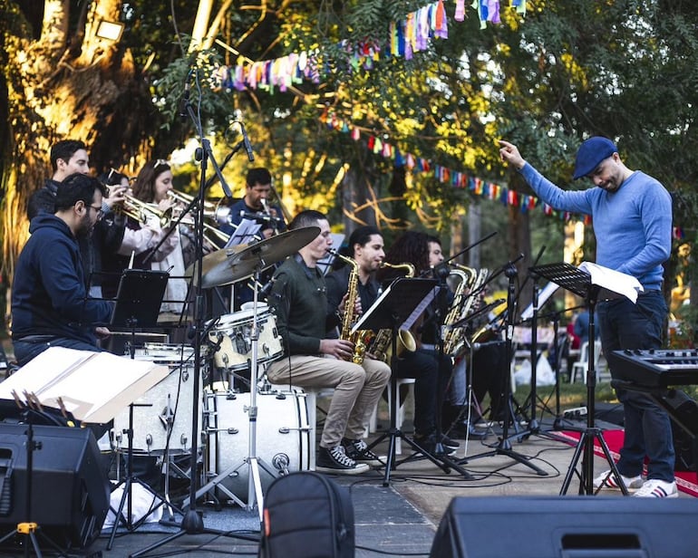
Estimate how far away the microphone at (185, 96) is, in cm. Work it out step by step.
Edges: (189, 70), (184, 117)
Real span across the line of sight ≈ 24.6 cm
Span in pixels = √((189 − 184)² + (117 − 70)²) = 47 px
Focal length ≈ 940 px
Distance from the camera = focal length × real span / span in pixels = 940 × 24.6 / 47 = 492.0 cm
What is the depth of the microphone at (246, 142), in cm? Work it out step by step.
Edges: (240, 122), (252, 162)
Real span across the line of sight ≈ 21.9 cm
Span in pixels = √((252 − 240)² + (162 − 122)²) = 42 px
Distance from the camera = focal length × real span / span in pixels = 940 × 21.9 / 42 = 490.1 cm
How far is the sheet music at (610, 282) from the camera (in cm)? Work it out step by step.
Edges: (577, 267), (643, 289)
Real span across the line of sight ≈ 35.8 cm
Span in pixels = √((643 − 577)² + (289 − 267)²) = 70 px
Distance from the camera = focal length × real span / span in pixels = 940 × 35.8 / 70 = 480.7 cm
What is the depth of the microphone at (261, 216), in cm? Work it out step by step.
Edges: (240, 215), (281, 218)
Real span across the line of sight ≈ 34.4 cm
Span in pixels = √((281 − 240)² + (218 − 215)²) = 41 px
Distance from the camera = focal length × real span / span in pixels = 940 × 34.4 / 41 = 788.7 cm
